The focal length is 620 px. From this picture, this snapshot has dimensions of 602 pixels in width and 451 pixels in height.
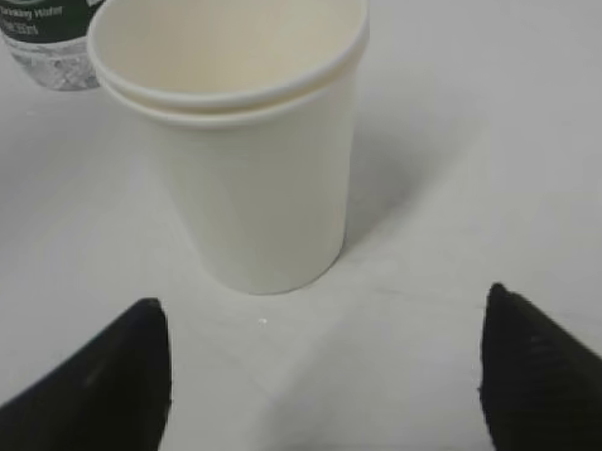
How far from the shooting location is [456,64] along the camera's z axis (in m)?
0.29

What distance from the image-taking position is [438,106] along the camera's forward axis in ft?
0.88

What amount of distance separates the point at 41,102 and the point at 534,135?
22.3 centimetres

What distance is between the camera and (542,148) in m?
0.24

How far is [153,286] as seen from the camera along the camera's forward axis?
0.708ft

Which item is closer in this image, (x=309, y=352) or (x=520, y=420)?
(x=520, y=420)

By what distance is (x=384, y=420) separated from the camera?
0.18m

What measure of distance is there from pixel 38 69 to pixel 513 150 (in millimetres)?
213

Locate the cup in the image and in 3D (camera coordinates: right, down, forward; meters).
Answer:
(241, 134), at (-0.014, -0.022, 0.148)

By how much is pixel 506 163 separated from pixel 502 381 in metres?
0.15

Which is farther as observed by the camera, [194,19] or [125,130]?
[125,130]

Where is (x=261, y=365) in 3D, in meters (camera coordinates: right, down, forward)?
(-0.012, 0.043, 0.191)

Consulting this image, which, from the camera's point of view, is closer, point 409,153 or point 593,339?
point 593,339

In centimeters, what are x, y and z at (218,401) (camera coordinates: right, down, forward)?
(-2.4, 5.1, 18.4)

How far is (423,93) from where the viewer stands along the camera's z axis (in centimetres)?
27.5

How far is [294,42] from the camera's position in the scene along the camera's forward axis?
0.641ft

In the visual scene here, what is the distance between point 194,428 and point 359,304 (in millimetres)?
62

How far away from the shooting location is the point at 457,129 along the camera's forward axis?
0.26 m
